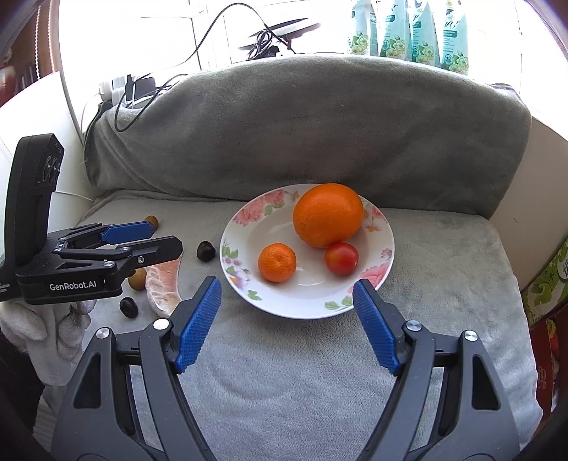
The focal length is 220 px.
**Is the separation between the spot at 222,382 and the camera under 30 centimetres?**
yes

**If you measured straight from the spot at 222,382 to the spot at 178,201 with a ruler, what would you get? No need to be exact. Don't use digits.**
thirty centimetres

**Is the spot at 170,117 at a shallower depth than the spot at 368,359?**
no

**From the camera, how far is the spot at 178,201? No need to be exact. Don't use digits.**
thirty-five centimetres

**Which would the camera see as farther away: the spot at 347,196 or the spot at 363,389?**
the spot at 347,196

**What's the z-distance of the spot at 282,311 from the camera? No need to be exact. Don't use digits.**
sixteen centimetres

